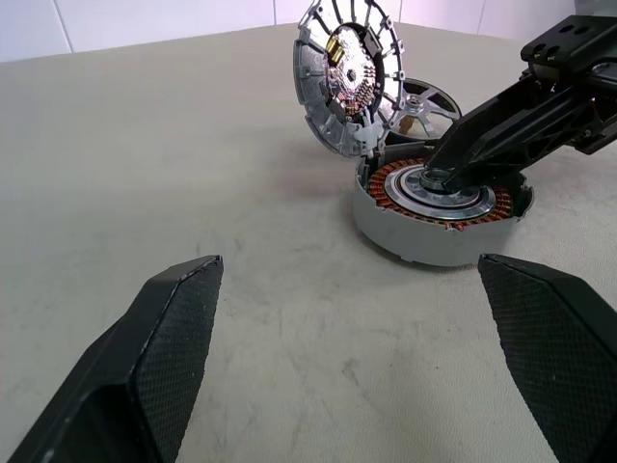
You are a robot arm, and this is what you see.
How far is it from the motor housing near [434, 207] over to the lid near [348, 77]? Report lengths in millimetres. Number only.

80

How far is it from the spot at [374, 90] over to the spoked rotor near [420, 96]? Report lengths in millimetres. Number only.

60

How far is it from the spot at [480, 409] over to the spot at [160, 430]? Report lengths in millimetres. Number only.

102

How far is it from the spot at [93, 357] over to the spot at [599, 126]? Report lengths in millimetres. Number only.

203

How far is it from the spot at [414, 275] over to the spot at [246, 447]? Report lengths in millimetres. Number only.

100

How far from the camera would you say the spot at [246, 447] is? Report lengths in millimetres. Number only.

113

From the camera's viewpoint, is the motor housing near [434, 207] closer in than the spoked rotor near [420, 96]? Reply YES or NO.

YES

